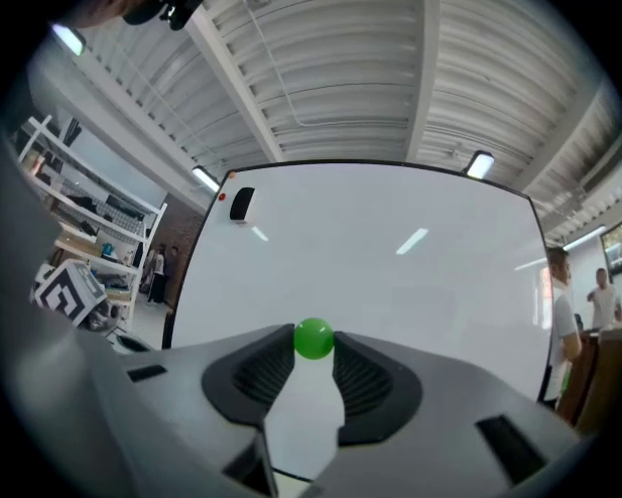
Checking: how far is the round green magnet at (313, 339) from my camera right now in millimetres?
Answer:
The round green magnet at (313, 339) sits 101mm from the camera.
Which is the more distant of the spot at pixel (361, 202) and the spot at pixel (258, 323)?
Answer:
Of the spot at pixel (361, 202) and the spot at pixel (258, 323), the more distant from the viewpoint is the spot at pixel (361, 202).
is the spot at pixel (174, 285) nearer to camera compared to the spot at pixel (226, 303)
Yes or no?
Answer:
no
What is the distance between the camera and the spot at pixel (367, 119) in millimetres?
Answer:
The camera sees the spot at pixel (367, 119) at a depth of 1210mm.
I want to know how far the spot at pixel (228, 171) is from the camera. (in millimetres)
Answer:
The depth of the spot at pixel (228, 171) is 555mm.
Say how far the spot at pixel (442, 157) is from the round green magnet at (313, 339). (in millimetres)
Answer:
The distance from the spot at pixel (442, 157) to the round green magnet at (313, 339) is 2268mm.
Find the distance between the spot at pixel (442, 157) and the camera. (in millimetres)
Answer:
The spot at pixel (442, 157) appears at a camera distance of 1303mm.
